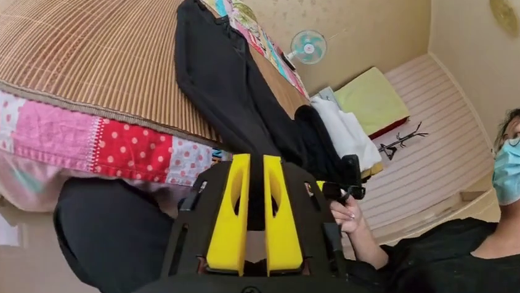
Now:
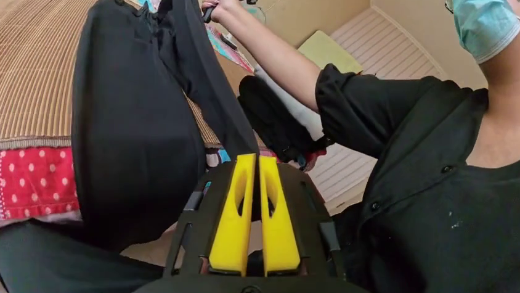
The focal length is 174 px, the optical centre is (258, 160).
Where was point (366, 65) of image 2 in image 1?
[414, 110]
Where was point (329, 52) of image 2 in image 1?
[381, 90]
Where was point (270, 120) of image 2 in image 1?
[314, 148]
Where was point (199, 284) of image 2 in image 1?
on the gripper
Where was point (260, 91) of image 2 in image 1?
[312, 121]
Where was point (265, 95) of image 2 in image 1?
[315, 126]
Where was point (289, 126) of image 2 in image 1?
[330, 157]
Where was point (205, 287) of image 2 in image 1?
on the gripper
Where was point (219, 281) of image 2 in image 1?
on the gripper
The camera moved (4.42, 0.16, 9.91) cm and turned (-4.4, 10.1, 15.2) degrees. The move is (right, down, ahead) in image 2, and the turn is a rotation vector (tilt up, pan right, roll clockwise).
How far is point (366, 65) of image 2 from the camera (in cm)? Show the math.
Match in image 1: (414, 110)
Lens distortion: too large to triangulate
Estimated depth: about 240.4 cm
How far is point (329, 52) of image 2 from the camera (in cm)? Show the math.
Match in image 1: (381, 90)
Lens distortion: too large to triangulate
Estimated depth: about 232.7 cm
